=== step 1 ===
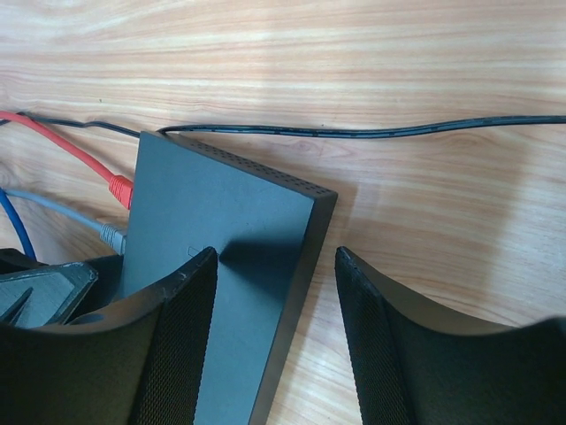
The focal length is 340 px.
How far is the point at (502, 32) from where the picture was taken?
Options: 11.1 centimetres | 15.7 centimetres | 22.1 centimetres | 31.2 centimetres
11.1 centimetres
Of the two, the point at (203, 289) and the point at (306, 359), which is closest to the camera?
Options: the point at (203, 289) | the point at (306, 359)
the point at (203, 289)
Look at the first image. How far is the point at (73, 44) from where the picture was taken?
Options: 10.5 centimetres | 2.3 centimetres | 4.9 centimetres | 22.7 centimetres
22.7 centimetres
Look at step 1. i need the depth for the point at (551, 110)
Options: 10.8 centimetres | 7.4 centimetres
10.8 centimetres
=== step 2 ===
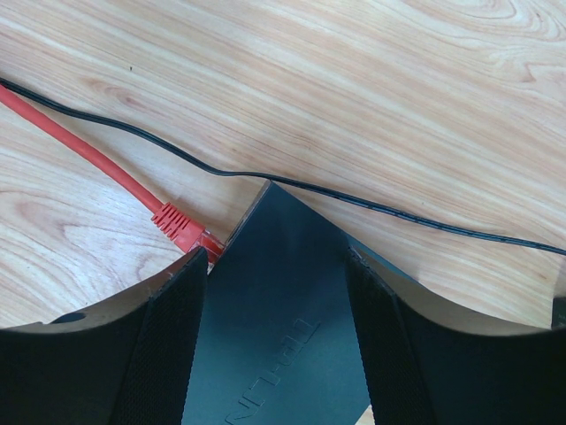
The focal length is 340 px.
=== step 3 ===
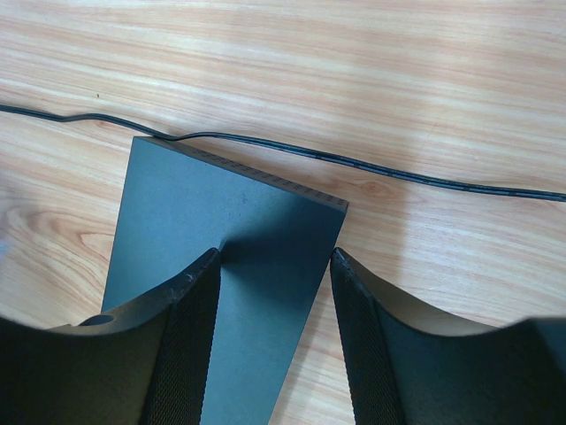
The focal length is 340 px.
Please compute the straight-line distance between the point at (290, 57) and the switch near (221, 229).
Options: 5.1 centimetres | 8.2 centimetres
8.2 centimetres
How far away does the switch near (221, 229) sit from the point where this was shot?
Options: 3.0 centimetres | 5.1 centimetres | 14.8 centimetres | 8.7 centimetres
14.8 centimetres
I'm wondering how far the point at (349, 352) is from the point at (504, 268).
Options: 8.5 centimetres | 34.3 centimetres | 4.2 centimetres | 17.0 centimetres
8.5 centimetres
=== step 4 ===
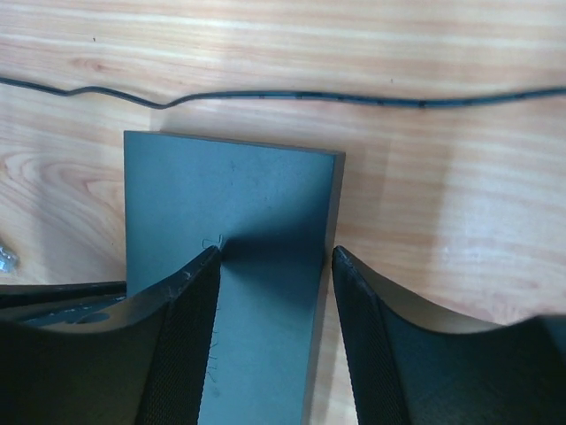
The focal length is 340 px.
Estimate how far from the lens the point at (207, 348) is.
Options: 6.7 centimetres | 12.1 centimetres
12.1 centimetres
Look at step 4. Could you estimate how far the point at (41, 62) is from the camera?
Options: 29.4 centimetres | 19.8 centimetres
19.8 centimetres
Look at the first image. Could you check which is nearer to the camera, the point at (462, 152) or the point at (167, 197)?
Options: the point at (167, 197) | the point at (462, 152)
the point at (462, 152)
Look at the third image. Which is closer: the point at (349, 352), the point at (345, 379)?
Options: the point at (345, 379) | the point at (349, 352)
the point at (349, 352)
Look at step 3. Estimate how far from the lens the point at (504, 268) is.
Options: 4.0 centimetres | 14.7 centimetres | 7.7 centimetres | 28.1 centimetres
14.7 centimetres
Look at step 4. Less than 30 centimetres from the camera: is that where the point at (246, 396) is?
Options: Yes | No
Yes
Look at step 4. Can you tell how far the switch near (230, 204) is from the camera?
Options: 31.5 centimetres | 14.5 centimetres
14.5 centimetres
